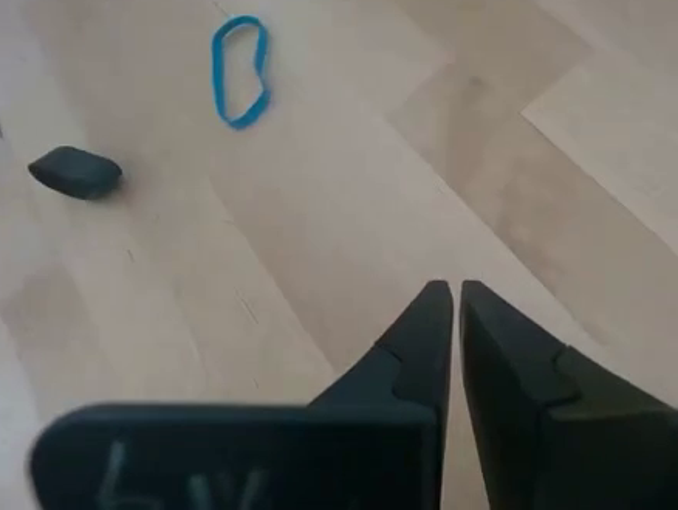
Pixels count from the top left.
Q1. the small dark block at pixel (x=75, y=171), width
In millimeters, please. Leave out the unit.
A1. 25

